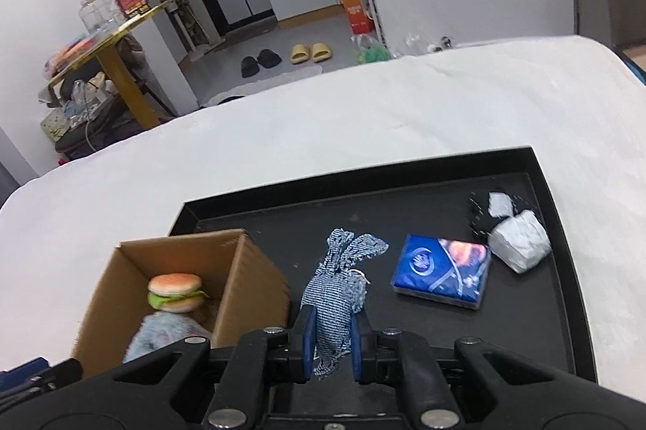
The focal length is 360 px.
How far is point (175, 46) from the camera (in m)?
2.605
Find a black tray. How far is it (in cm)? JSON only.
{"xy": [563, 248], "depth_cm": 25.0}
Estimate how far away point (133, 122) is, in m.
1.386
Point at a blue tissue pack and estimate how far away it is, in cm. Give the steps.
Position in the image: (442, 272)
Edge pixels: (398, 259), (487, 278)
Size in the image = √((487 - 398)² + (278 - 259)²) = 91 px
Real size ≈ 7.5 cm
Distance from the camera = focal length × real size / size in the image = 360 × 7.5 / 91 = 29.7 cm
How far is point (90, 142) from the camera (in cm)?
124.4
